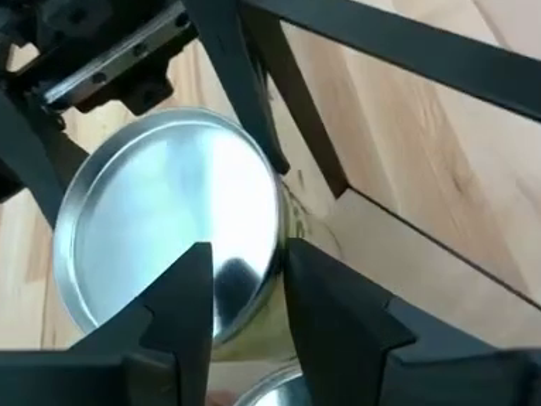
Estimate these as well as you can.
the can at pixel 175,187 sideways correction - Left 0.018 m.
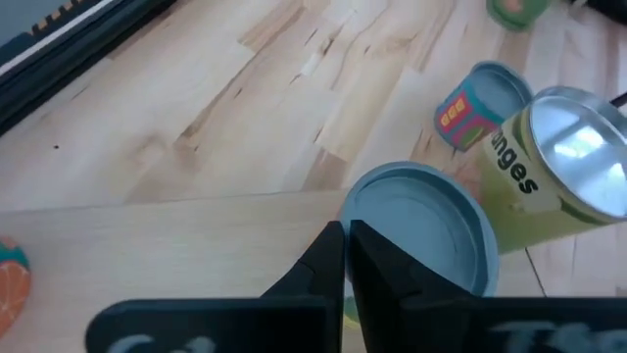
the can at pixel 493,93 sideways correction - Right 0.147 m.
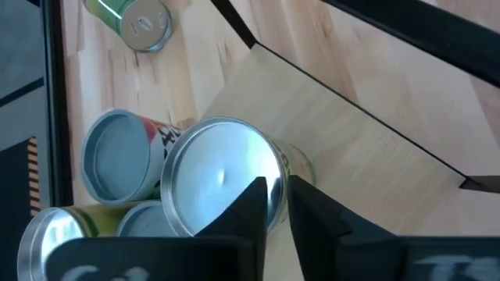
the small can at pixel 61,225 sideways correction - Left 0.136 m.
